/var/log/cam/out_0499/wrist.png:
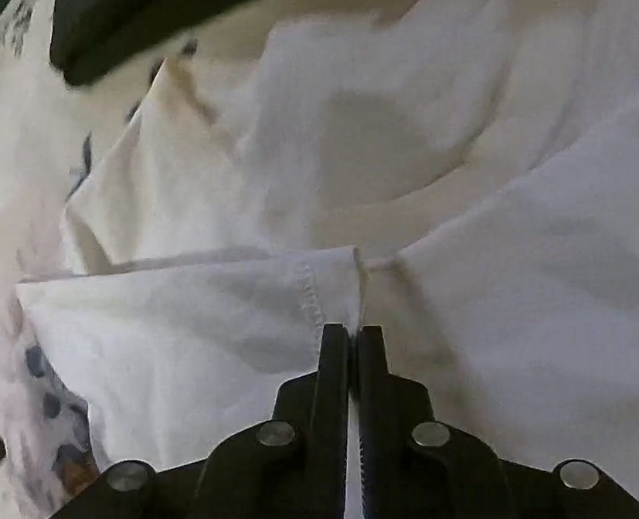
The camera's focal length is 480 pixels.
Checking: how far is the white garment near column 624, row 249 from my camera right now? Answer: 11.7 centimeters
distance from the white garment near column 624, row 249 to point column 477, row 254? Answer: 4.5 centimeters
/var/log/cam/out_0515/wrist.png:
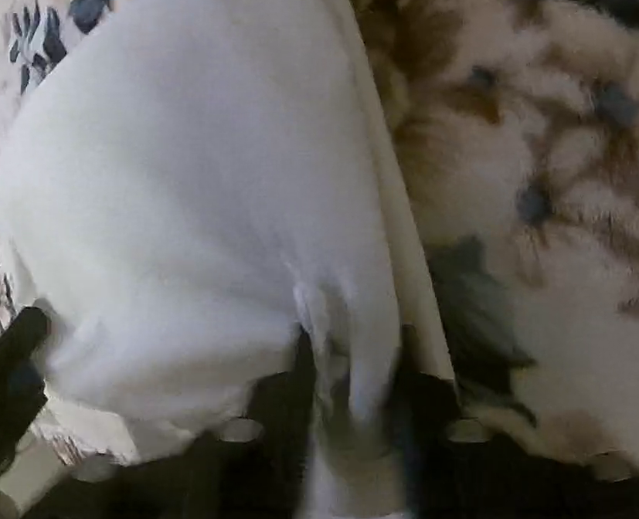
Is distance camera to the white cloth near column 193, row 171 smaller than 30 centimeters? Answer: Yes
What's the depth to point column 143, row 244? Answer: 16.4 centimeters
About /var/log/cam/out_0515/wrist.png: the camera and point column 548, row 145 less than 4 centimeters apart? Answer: No
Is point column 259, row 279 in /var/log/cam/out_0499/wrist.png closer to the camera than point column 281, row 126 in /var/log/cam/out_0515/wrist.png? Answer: No
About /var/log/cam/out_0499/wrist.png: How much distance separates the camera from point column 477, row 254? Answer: 13.7 centimeters
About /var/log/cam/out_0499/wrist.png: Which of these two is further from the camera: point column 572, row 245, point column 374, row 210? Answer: Point column 374, row 210
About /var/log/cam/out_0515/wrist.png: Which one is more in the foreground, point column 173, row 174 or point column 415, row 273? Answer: Point column 415, row 273
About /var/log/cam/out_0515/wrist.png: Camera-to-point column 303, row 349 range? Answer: 12.3 centimeters
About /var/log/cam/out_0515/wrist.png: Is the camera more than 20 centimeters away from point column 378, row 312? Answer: No
